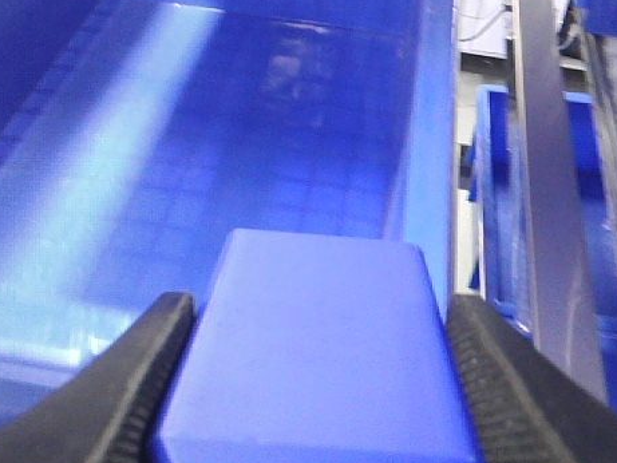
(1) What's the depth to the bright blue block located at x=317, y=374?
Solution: About 9.1 centimeters.
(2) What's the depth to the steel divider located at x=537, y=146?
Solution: About 51.2 centimeters.
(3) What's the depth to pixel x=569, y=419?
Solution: About 7.6 centimeters.
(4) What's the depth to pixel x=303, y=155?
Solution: About 52.6 centimeters.
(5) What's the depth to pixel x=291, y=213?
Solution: About 48.5 centimeters.
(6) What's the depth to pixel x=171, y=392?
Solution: About 9.1 centimeters.
